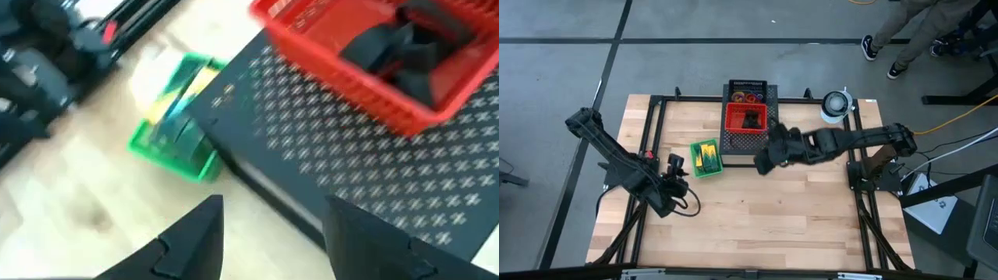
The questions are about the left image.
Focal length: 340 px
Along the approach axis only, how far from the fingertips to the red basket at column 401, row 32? 0.147 meters.
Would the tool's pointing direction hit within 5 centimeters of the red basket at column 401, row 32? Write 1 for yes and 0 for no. 0
